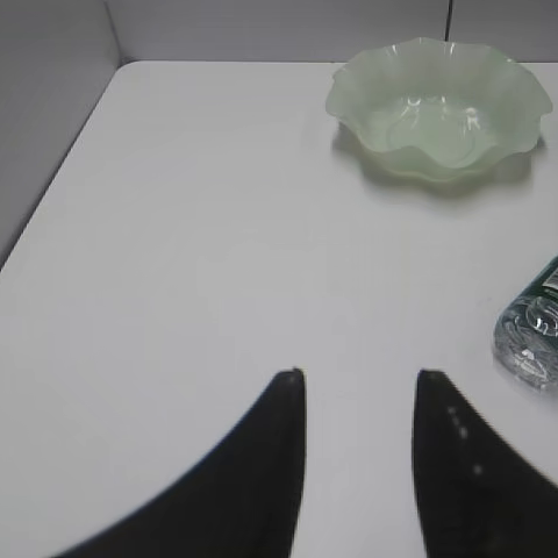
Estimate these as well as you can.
Taking x to grow rightward, would the offset dx = x_centre - x_object for the bottle near (552, 324) be positive or negative?
Options: negative | positive
-> negative
Because of the bottle near (552, 324), which side of the frame is the safe lane, right or left?
Options: right | left
-> left
